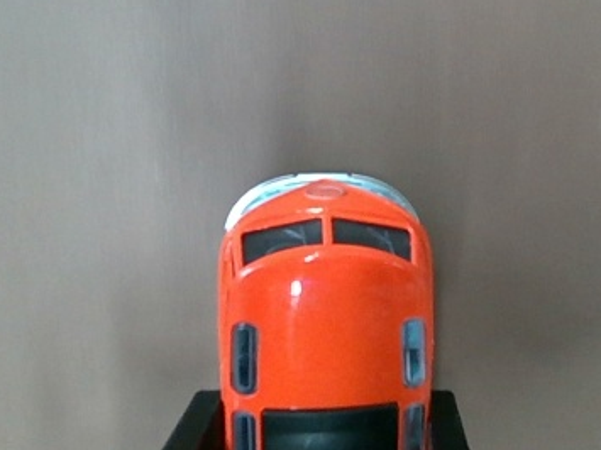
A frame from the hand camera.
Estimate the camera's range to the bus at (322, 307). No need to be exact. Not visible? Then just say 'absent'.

around 133 mm

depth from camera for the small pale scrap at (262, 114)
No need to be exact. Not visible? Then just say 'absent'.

absent

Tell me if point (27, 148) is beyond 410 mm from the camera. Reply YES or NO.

NO

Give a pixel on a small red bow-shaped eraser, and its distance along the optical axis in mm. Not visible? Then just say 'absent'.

absent

